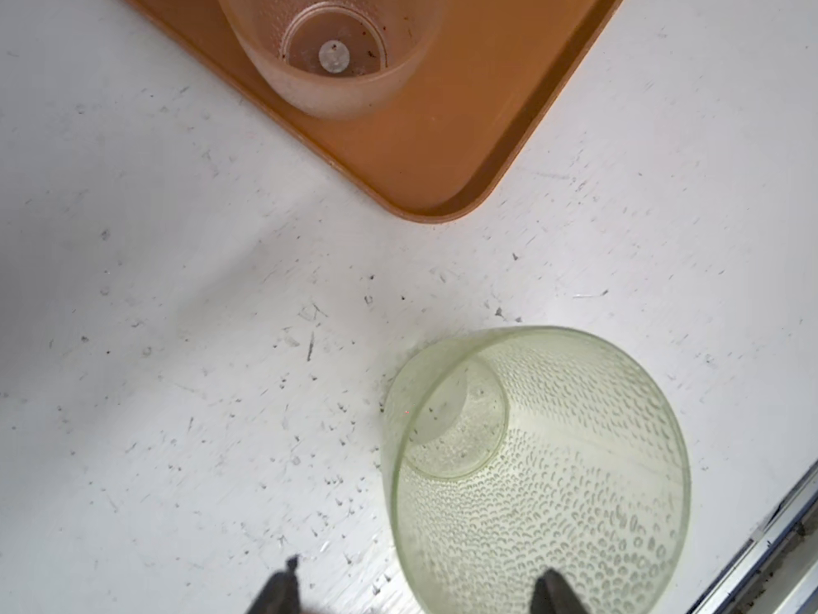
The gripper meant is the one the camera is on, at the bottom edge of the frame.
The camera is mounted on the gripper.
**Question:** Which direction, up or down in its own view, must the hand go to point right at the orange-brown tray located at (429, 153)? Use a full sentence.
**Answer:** Aiming the end effector at the orange-brown tray located at (429, 153) requires, in the camera image, a move up.

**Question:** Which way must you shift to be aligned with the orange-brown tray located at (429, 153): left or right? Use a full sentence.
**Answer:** To grasp the orange-brown tray located at (429, 153), the jaws have to slide right.

